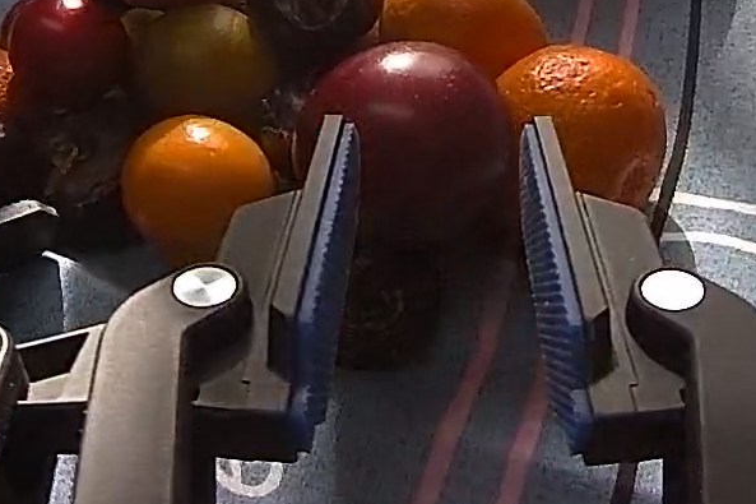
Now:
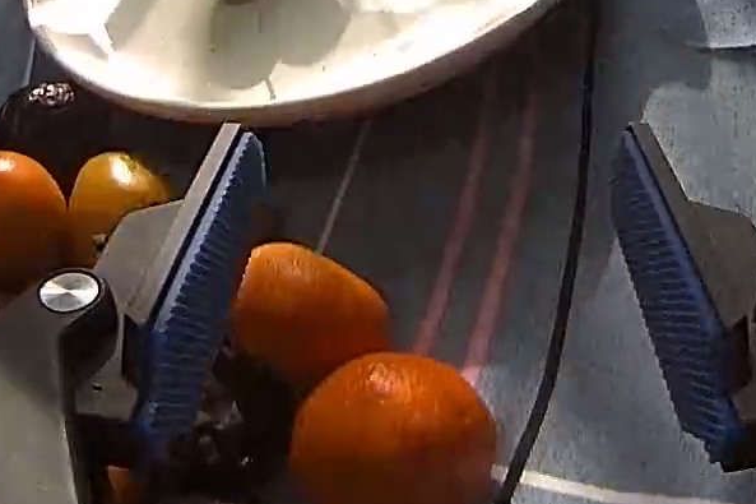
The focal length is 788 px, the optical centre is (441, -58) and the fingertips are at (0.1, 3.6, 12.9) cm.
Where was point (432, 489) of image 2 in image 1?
[619, 175]
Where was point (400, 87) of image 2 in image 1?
out of view
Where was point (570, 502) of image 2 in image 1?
[726, 215]
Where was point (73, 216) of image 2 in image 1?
out of view
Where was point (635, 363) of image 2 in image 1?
out of view
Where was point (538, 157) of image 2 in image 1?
out of view
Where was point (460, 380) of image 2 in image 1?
[636, 75]
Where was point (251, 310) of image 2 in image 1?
[427, 9]
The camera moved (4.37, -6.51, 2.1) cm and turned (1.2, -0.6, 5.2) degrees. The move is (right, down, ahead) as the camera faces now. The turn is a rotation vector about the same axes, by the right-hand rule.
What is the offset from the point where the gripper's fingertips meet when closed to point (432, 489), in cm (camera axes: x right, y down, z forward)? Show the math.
In image 1: (619, 175)
Lens distortion: too large to triangulate
Depth ≈ 13.0 cm
Right of the camera ≈ -0.2 cm
Down from the camera ≈ 11.0 cm
Offset = (right, down, depth) - fingertips = (-0.2, 11.0, 13.0) - (0.1, 3.6, 12.9) = (-0.3, 7.4, 0.1) cm
Between the fingers? no
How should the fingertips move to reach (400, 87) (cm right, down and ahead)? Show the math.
In image 1: out of view, so can't triangulate
Depth ≈ 22.0 cm
Right of the camera = (x - centre x) * depth / focal length = (400 - 441) * 22.0 / 788 = -1.1 cm
Down from the camera = (y - centre y) * depth / focal length = (87 - (-58)) * 22.0 / 788 = 4.0 cm
Offset = (right, down, depth) - fingertips = (-1.1, 4.0, 22.0) - (0.1, 3.6, 12.9) = (-1.2, 0.4, 9.1) cm
Between the fingers? no
